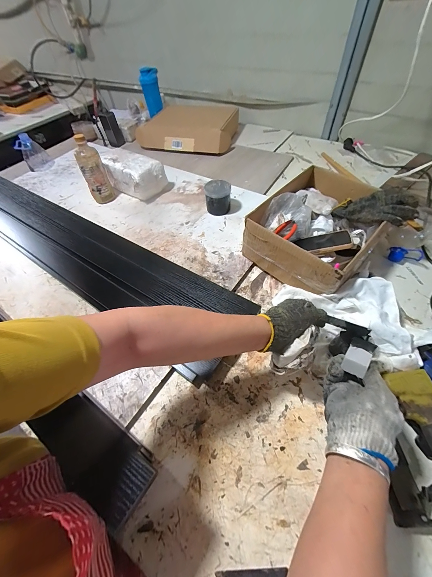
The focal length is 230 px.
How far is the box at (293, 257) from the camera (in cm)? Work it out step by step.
Edge pixels: (355, 180), (279, 281)
True span: about 32.5 cm
Span in the image = sqrt((355 - 279)^2 + (281 - 180)^2) = 126 px
Depth = focal length * true span / span in the image = 230 * 32.5 / 126 = 59.3 cm
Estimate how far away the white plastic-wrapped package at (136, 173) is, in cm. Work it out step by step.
Edge pixels: (100, 157), (168, 182)
True span: about 25.4 cm
Span in the image = sqrt((168 - 100)^2 + (182 - 157)^2) = 72 px
Depth = focal length * true span / span in the image = 230 * 25.4 / 72 = 81.1 cm
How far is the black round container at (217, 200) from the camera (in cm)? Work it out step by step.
Edge pixels: (217, 179), (217, 216)
True span: about 11.5 cm
Span in the image = 216 - 179 = 37 px
Depth = focal length * true span / span in the image = 230 * 11.5 / 37 = 71.5 cm
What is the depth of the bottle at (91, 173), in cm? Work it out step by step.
Edge pixels: (76, 134), (108, 203)
True span: about 24.9 cm
Span in the image = sqrt((108 - 76)^2 + (203 - 134)^2) = 76 px
Depth = focal length * true span / span in the image = 230 * 24.9 / 76 = 75.4 cm
